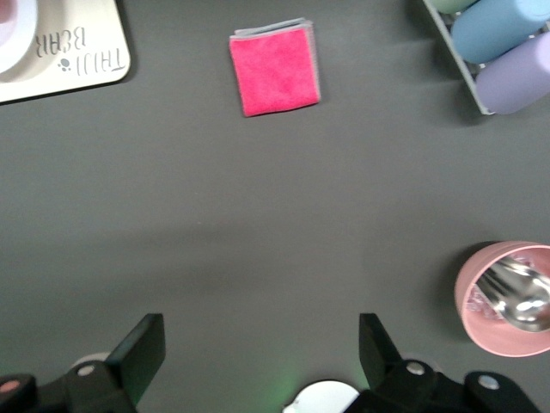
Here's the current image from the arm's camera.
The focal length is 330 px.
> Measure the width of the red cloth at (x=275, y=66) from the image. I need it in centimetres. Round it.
approximately 12 centimetres
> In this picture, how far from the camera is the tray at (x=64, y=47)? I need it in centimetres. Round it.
approximately 51 centimetres
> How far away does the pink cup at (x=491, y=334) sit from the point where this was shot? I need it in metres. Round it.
approximately 0.56 metres
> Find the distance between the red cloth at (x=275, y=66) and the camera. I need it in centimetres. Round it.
approximately 50 centimetres
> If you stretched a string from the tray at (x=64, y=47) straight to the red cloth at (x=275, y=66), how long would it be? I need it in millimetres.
approximately 328 millimetres
